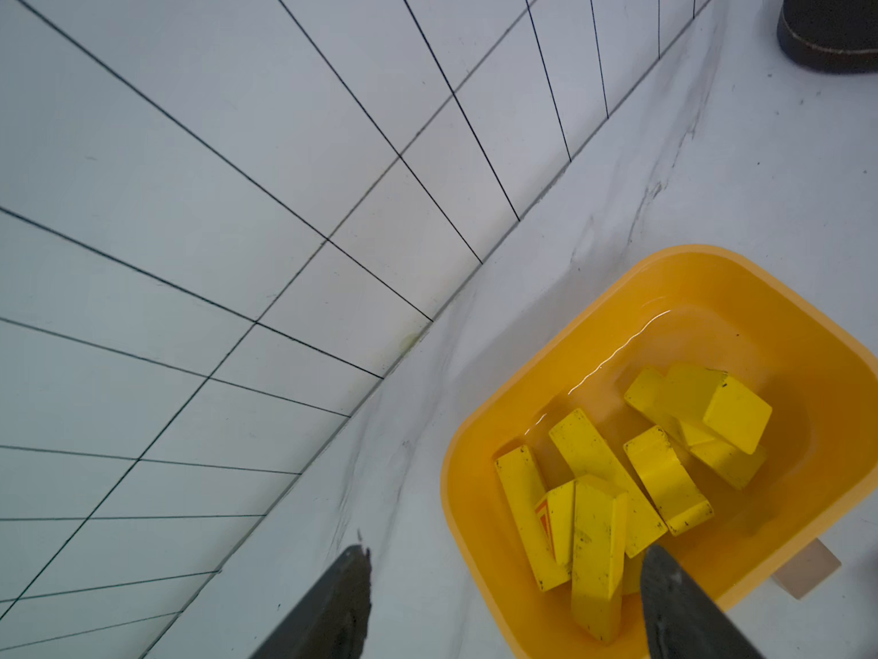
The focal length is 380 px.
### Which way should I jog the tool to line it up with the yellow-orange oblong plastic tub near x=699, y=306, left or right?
right

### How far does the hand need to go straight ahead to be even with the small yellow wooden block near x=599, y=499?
approx. 10.6 centimeters

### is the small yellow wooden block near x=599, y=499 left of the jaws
no

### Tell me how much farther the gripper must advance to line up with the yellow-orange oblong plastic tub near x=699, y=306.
approx. 20.8 centimeters

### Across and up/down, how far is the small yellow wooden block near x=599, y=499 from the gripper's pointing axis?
right by 6.4 centimeters, then down by 9.5 centimeters

